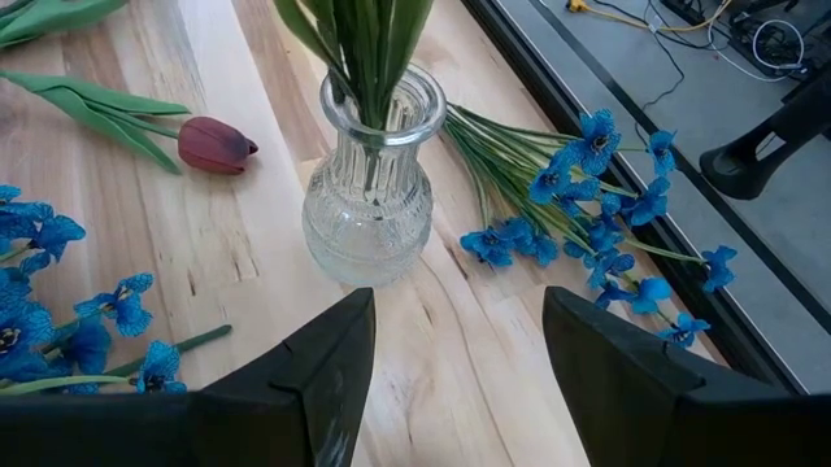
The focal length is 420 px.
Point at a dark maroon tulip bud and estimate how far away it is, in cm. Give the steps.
Location: (214, 148)
Edges: (205, 170), (226, 124)
Size in pixels = √((226 - 205)² + (170 - 124)²) = 51 px
Actual size ≈ 3.4 cm
Depth = focal length × actual size / size in pixels = 420 × 3.4 / 51 = 28.0 cm
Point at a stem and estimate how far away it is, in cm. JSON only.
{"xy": [49, 384], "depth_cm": 18.1}
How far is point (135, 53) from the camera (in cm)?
33.1
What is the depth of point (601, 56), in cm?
197.7
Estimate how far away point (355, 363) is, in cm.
8.5
